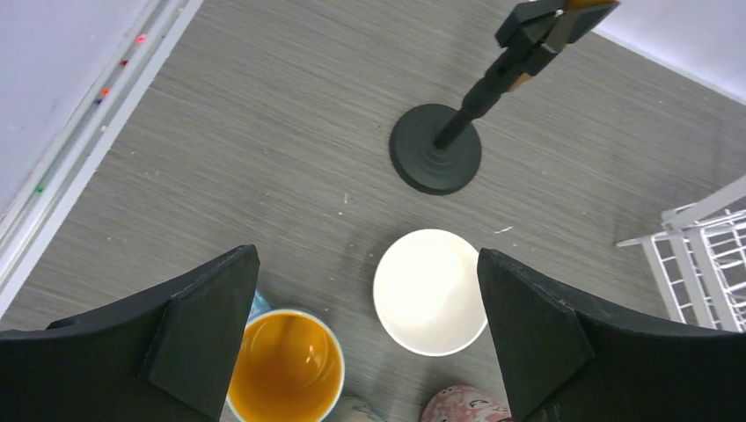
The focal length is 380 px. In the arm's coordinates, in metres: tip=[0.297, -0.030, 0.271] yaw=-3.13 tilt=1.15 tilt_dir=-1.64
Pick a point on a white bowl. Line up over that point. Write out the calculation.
White bowl: pixel (426, 283)
Where the gripper would land: (319, 295)
Error right in the picture ≈ 0.106 m
Error up in the picture ≈ 0.013 m
Picture right, in the arm's axes = (cos(yaw), sin(yaw)) = (cos(-3.13), sin(-3.13)) = (-1.000, -0.012)
Picture up, in the arm's axes = (-sin(yaw), cos(yaw)) = (0.012, -1.000)
Move = error right * picture right + error up * picture up = 0.106 * (-1.000, -0.012) + 0.013 * (0.012, -1.000) = (-0.106, -0.014) m
Target = tip + move = (0.297, -0.030) + (-0.106, -0.014) = (0.191, -0.044) m
Length of the move = sqrt((-0.106)^2 + (-0.014)^2) = 0.107 m
Lined up already (within 0.02 m)? 0.107 >= 0.02, so no
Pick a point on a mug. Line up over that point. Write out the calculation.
Mug: pixel (288, 369)
Where the gripper would land: (319, 295)
Error right in the picture ≈ -0.027 m
Error up in the picture ≈ -0.061 m
Picture right, in the arm's axes = (cos(yaw), sin(yaw)) = (cos(-3.13), sin(-3.13)) = (-1.000, -0.012)
Picture up, in the arm's axes = (-sin(yaw), cos(yaw)) = (0.012, -1.000)
Move = error right * picture right + error up * picture up = -0.027 * (-1.000, -0.012) + (-0.061) * (0.012, -1.000) = (0.026, 0.061) m
Target = tip + move = (0.297, -0.030) + (0.026, 0.061) = (0.323, 0.031) m
Length of the move = sqrt(0.026^2 + 0.061^2) = 0.066 m
Lined up already (within 0.02 m)? 0.066 >= 0.02, so no
